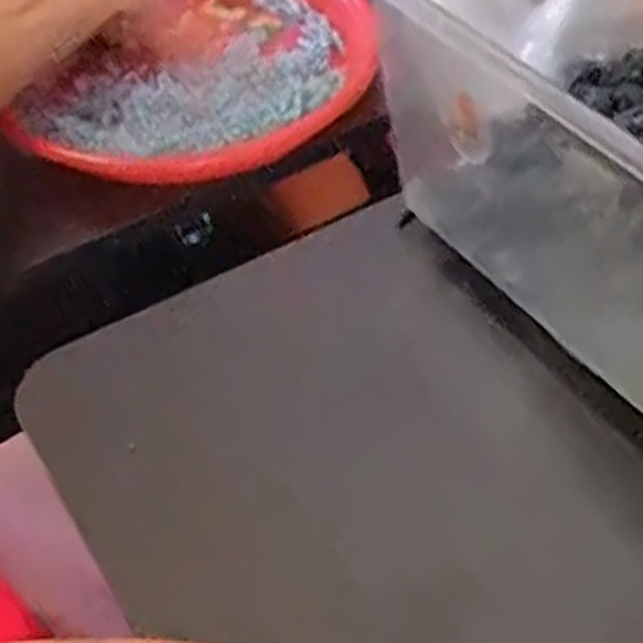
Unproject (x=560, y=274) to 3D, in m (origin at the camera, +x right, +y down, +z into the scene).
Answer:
(0.110, -0.022, 0.435)

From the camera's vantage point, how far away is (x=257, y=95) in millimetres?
582

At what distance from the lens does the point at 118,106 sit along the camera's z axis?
57.7cm

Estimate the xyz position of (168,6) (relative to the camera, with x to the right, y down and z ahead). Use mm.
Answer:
(-102, -211, 642)

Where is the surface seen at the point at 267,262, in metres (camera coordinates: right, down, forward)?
(-0.027, -0.030, 0.487)

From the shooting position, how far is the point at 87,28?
1.863ft

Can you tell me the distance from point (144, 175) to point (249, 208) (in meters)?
0.07

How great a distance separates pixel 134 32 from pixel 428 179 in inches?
9.51

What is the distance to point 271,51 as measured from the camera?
62.3 centimetres

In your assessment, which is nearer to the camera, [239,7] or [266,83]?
[266,83]

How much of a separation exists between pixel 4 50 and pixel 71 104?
5.7 cm

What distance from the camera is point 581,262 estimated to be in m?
0.43

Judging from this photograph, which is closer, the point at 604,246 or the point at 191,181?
the point at 604,246

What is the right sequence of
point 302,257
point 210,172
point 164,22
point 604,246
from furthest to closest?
point 164,22 → point 210,172 → point 302,257 → point 604,246

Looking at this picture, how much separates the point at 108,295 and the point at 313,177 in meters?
0.14

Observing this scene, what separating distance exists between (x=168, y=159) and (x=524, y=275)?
0.21 m

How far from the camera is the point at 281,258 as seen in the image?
489 mm

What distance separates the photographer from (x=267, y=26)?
65.2 centimetres

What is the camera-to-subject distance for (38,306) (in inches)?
22.35

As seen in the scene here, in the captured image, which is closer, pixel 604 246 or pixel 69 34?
pixel 604 246

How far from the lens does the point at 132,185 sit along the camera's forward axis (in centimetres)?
53.7

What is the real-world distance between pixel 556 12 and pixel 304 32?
0.574 feet

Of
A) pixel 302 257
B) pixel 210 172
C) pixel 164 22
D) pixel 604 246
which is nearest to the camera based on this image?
pixel 604 246
